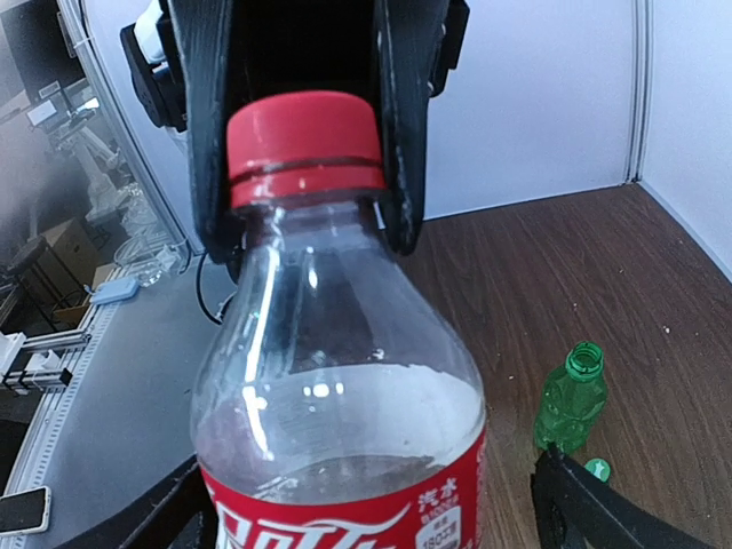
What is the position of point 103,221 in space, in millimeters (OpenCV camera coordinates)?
(-961, -182, 1157)

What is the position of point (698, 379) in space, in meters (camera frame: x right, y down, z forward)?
(0.407, 0.133, 0.352)

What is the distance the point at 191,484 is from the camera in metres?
0.075

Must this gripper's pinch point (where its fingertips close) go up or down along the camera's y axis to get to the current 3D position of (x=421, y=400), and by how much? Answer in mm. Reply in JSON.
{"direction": "up", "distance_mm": 35}

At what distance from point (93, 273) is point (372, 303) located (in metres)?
3.090

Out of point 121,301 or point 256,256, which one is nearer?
point 256,256

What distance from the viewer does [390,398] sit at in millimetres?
57

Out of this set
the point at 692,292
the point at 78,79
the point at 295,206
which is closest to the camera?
the point at 295,206

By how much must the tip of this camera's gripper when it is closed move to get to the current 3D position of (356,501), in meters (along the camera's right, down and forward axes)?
(-0.004, -0.021, -0.043)

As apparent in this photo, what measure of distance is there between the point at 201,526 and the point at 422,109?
4.34 inches

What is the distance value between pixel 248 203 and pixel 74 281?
2.859m

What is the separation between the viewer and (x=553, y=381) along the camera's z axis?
12.12 inches

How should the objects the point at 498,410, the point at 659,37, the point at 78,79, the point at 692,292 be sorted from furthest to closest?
1. the point at 78,79
2. the point at 659,37
3. the point at 692,292
4. the point at 498,410

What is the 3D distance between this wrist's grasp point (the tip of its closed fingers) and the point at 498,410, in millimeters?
367

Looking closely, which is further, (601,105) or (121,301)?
(121,301)

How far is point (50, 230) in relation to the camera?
92.90 inches

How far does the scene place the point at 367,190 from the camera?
6.4 cm

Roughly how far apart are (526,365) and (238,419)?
0.456 m

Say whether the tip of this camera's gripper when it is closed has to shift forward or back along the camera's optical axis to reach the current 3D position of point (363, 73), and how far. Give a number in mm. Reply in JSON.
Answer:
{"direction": "forward", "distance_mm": 28}

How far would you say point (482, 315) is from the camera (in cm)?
52.6

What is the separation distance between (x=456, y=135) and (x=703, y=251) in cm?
49.6

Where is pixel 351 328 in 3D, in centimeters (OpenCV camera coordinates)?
(-0.3, 0.9, 6.0)

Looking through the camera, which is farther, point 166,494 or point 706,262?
point 706,262

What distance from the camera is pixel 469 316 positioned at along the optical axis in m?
0.529

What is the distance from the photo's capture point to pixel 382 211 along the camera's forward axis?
70mm

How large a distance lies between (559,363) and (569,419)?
159 millimetres

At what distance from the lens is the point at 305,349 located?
5.9 cm
